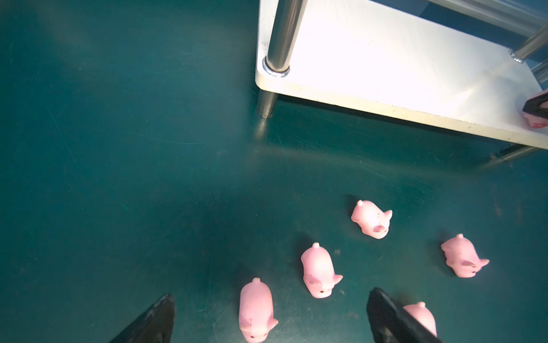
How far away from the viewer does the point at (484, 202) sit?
That's 304 mm.
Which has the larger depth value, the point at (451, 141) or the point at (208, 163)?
The point at (451, 141), I'd say.
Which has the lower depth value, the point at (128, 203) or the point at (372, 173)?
the point at (128, 203)
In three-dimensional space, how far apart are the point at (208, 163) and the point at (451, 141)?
It comes to 405 mm.
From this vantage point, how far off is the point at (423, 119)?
The camera is 244 mm from the point at (423, 119).
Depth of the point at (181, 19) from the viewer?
285 mm from the camera.
